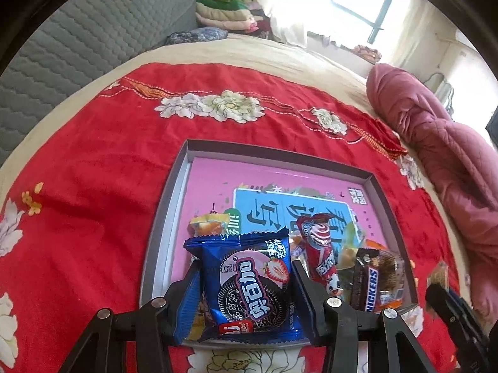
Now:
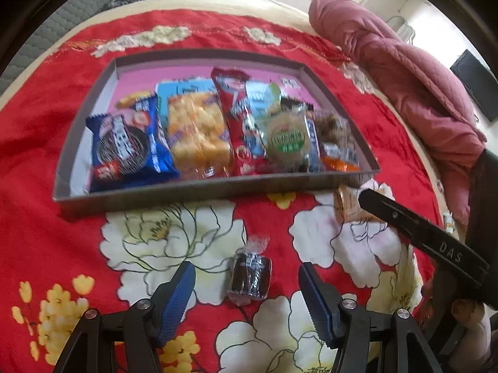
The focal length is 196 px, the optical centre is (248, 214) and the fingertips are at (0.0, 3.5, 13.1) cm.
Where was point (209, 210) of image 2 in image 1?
[283, 352]
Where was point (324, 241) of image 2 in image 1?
[360, 367]
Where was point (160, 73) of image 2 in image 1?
[235, 170]
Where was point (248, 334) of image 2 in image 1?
out of view
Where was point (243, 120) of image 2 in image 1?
[327, 280]
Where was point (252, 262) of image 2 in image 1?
out of view
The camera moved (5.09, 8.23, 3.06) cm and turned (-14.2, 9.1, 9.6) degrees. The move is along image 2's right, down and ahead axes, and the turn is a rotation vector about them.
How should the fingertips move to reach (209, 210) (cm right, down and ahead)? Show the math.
Match in image 1: (283, 352)
Lens distortion: too large to triangulate
Depth ≈ 14.2 cm
Right of the camera = (x - centre x) × depth / focal length = (209 - 248) × 14.2 / 196 = -2.8 cm
Down from the camera = (y - centre y) × depth / focal length = (210 - 214) × 14.2 / 196 = -0.3 cm
Offset = (right, down, depth) - fingertips = (-2.8, -0.3, 14.2) - (0.0, 3.5, 13.1) = (-2.8, -3.8, 1.1) cm
If I closed now, would that point be between the fingertips? no
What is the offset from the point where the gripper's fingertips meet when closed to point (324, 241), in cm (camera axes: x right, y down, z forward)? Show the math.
Match in image 1: (360, 367)
Lens distortion: too large to triangulate
Depth ≈ 16.3 cm
Right of the camera ≈ 6.7 cm
Down from the camera ≈ 2.4 cm
Offset = (right, down, depth) - fingertips = (6.7, 2.4, 16.3) - (0.0, 3.5, 13.1) = (6.7, -1.1, 3.2) cm
If I closed now, would that point be between the fingertips? no
